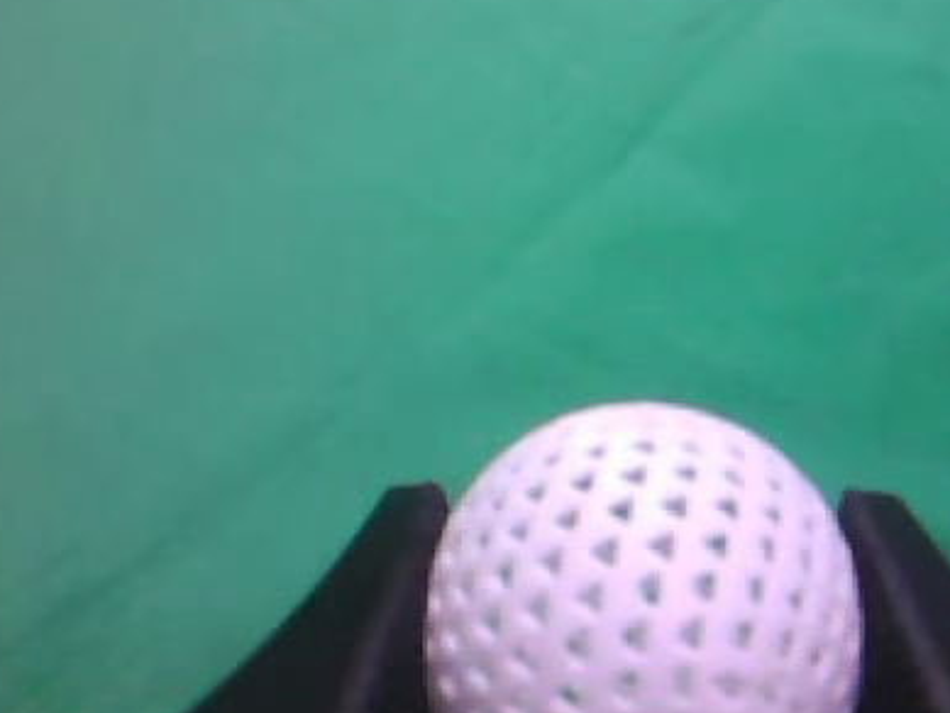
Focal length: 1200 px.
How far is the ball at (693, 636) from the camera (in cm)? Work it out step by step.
Real size ≈ 3.5 cm
Endpoints: (426, 636), (860, 636)
Apparent size = 860 − 426 = 434 px
Depth = focal length × real size / apparent size = 1200 × 3.5 / 434 = 9.7 cm
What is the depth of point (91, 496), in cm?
26.0
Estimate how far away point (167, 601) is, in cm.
25.7
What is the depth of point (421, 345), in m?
0.272
